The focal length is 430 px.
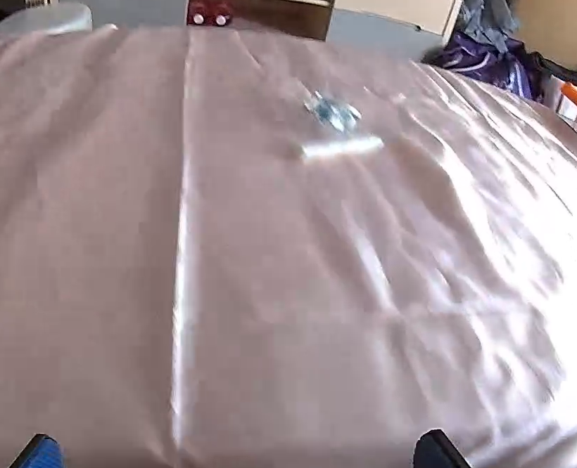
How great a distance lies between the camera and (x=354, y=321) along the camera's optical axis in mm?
213

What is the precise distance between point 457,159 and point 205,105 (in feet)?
0.75

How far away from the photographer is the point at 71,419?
0.472 feet

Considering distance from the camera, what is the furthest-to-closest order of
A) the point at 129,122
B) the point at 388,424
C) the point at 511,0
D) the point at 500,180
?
the point at 511,0
the point at 500,180
the point at 129,122
the point at 388,424

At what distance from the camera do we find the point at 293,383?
0.591 ft

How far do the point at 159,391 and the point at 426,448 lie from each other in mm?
111

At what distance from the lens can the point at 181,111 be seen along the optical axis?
0.33 metres

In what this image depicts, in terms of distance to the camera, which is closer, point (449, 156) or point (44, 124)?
point (44, 124)

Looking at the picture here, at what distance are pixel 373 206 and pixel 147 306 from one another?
0.17 metres

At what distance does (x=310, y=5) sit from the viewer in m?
1.53

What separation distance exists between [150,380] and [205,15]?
62.92 inches

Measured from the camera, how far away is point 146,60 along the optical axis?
405mm

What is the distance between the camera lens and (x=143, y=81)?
364mm

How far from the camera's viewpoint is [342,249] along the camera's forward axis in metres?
0.25

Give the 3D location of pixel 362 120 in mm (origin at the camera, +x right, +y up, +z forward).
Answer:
(68, 105, 386)

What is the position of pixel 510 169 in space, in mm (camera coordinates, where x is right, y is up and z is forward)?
(227, 74, 402)

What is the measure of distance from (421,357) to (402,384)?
0.84 inches

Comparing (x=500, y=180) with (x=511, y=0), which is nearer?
(x=500, y=180)

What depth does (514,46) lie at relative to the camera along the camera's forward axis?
5.118 ft

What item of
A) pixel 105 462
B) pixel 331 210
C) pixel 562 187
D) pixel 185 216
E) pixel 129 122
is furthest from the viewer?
pixel 562 187

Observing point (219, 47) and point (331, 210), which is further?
point (219, 47)

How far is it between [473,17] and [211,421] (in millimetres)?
1844

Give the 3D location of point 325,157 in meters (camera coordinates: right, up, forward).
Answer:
(0.028, 0.058, 0.321)
